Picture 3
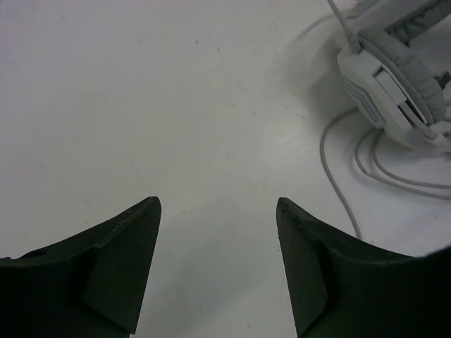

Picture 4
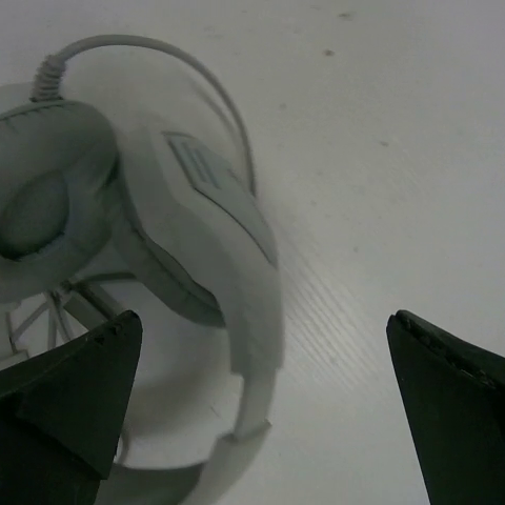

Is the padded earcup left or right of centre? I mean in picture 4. left
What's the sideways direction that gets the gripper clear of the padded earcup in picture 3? left
